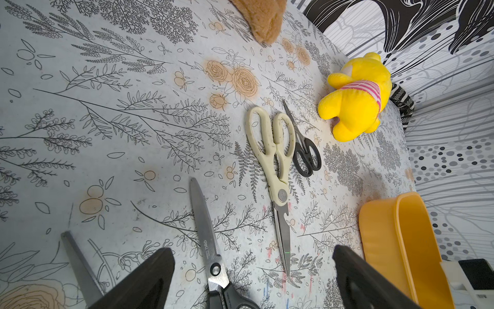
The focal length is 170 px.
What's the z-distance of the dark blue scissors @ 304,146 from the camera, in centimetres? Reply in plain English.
Close to 27.4 centimetres.
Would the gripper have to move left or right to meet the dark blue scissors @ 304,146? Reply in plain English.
Confirmed: right.
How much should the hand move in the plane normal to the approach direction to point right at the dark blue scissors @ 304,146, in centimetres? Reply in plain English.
It's 8.6 centimetres to the right and 2.4 centimetres down in the gripper's frame.
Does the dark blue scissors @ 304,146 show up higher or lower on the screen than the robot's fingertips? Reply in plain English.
In the camera image, the dark blue scissors @ 304,146 appears higher than the robot's fingertips.
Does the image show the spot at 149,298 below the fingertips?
Yes.
